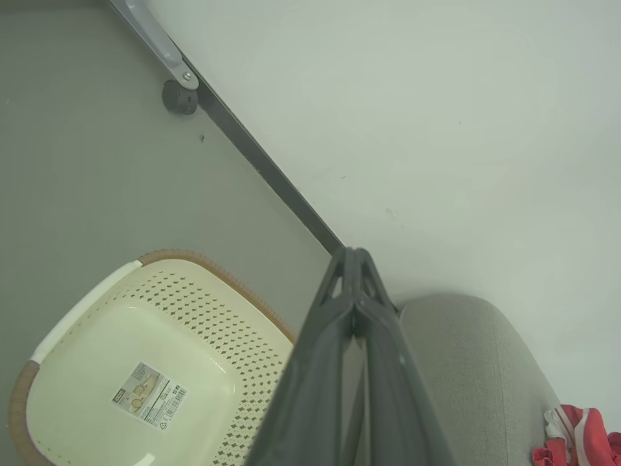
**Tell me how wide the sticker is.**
About 79 millimeters.

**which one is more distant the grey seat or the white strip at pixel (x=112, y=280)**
The grey seat.

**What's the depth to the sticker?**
About 412 millimeters.

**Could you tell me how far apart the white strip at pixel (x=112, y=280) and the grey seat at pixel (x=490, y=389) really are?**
About 595 millimeters.

